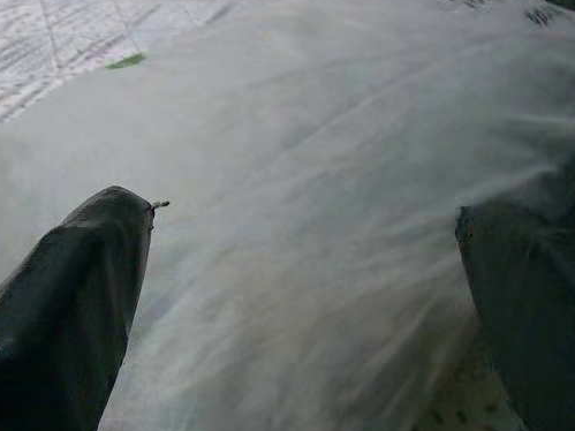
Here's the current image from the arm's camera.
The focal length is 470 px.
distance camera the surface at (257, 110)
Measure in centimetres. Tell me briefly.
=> Along the camera's viewing axis, the surface at (257, 110) is 26.0 centimetres out.
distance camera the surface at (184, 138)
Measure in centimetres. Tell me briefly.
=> Along the camera's viewing axis, the surface at (184, 138) is 24.9 centimetres out.
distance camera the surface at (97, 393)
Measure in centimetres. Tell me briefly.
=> Along the camera's viewing axis, the surface at (97, 393) is 7.4 centimetres out.
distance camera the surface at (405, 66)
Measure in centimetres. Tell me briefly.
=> Along the camera's viewing axis, the surface at (405, 66) is 30.0 centimetres out.
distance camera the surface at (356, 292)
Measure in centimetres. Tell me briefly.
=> Along the camera's viewing axis, the surface at (356, 292) is 21.2 centimetres out.
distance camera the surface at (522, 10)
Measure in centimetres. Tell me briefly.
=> Along the camera's viewing axis, the surface at (522, 10) is 39.3 centimetres out.
